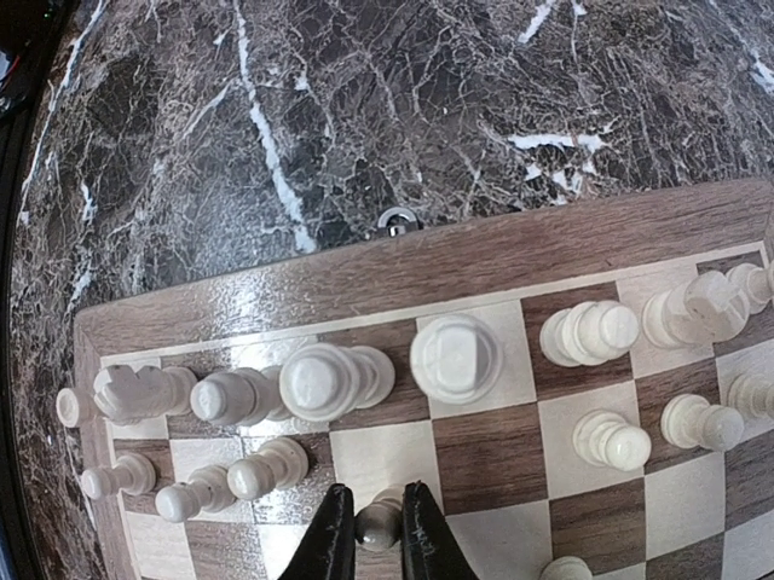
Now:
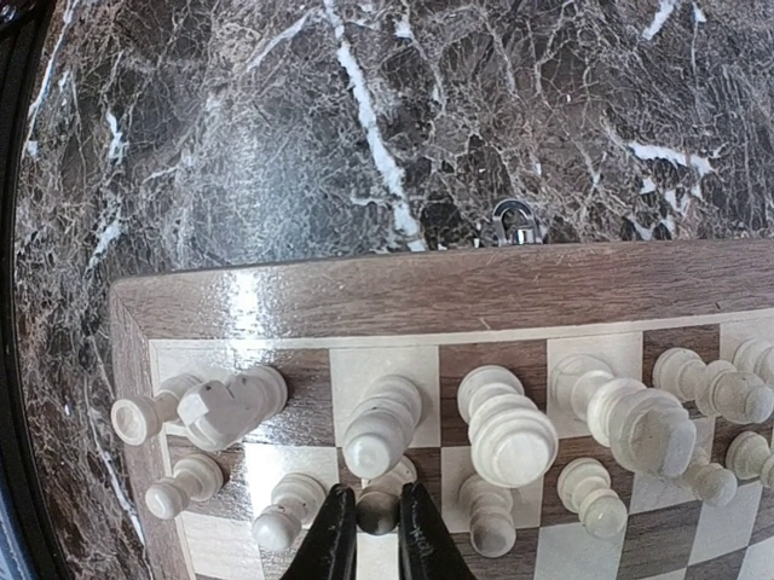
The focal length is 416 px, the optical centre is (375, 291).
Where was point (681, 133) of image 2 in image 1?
[565, 118]
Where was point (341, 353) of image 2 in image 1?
[239, 350]
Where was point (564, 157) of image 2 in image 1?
[443, 162]
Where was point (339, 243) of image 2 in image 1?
hidden
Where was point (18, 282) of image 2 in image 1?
[13, 331]
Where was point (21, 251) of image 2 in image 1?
[15, 305]
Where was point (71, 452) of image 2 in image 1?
[53, 479]
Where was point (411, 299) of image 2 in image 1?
[289, 296]
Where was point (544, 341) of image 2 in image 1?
[413, 320]
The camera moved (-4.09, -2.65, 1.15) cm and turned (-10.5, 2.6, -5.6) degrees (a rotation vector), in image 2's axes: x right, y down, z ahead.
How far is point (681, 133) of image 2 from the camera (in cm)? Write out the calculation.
In image 1: (565, 118)
Lens distortion: too large to triangulate
Depth by eye ~ 12.2 cm
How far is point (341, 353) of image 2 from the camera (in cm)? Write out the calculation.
In image 1: (239, 350)
Lens distortion: small
With the camera's turn undone = (239, 350) rotated by (10.5, -2.6, 5.6) degrees = (217, 259)
Shift in x = 217 - 341 = -124 px
Pixels from centre = 217 - 375 = -158 px
Depth = (focal length * move right - pixels from centre * move ahead) / shift = (416 * (-4.09) - (-158) * 1.15) / (-124) = (-1701.44 - (-181.7)) / (-124) = -1519.74 / (-124) = 12.3 cm
